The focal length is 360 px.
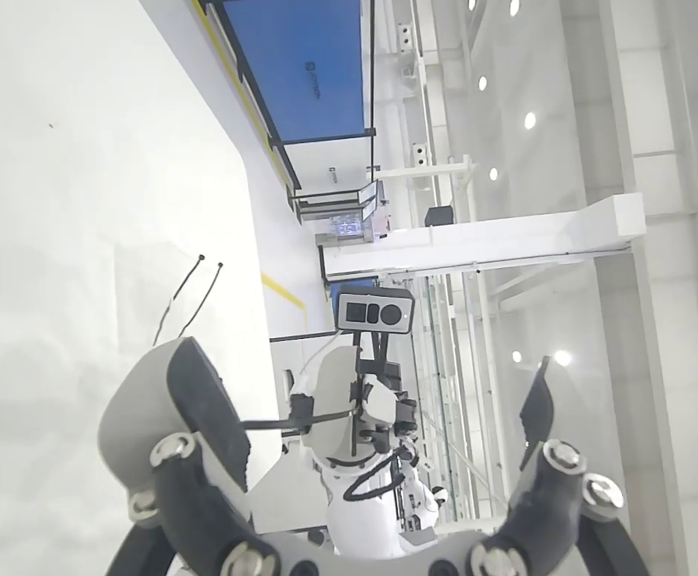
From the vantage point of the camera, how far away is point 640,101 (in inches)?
91.80

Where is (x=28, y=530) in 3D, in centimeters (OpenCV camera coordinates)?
(-18.6, 13.8, 17.8)

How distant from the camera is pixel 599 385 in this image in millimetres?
2794

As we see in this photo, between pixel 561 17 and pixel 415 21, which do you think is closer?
pixel 561 17

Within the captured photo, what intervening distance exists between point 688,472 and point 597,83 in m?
2.93

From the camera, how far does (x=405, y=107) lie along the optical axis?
15.067 feet

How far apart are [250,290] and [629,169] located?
9.250 feet

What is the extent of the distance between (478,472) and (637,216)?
3.80 meters

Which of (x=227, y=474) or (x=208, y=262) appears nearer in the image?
(x=227, y=474)

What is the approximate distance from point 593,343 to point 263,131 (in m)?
3.39

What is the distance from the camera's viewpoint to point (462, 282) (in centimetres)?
474.8

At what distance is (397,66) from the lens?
450.4 cm

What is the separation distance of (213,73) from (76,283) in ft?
8.05

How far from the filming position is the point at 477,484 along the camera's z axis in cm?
455.9

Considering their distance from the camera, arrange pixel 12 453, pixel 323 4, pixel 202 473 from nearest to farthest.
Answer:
pixel 202 473 → pixel 12 453 → pixel 323 4

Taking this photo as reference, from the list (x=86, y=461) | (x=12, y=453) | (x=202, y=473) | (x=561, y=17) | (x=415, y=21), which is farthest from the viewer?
(x=415, y=21)

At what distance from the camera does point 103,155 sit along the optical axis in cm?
32.0

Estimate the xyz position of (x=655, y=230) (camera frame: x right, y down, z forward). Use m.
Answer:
(2.053, -0.394, 2.223)

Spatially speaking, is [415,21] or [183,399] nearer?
[183,399]

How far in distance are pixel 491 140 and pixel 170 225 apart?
4.58 m

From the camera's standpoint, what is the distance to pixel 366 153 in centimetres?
353.4

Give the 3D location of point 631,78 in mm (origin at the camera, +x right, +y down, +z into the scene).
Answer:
(1922, -1431, 2356)

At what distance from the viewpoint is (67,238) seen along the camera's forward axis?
263 mm
